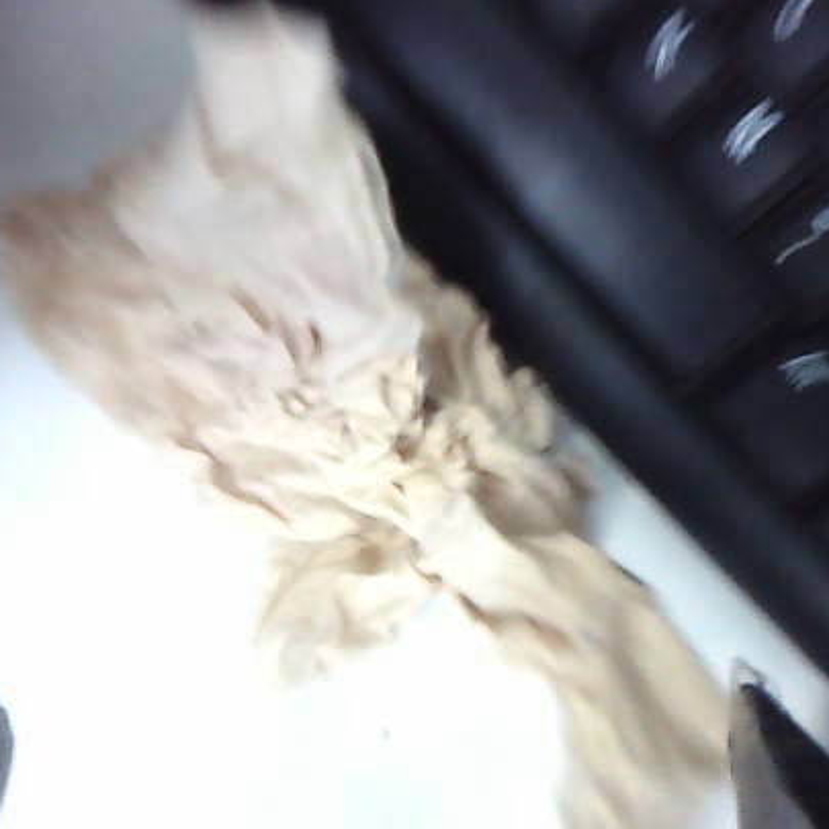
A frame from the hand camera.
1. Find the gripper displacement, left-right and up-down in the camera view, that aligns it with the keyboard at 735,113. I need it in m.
right: 0.054 and up: 0.032
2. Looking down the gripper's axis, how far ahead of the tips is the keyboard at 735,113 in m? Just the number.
0.090
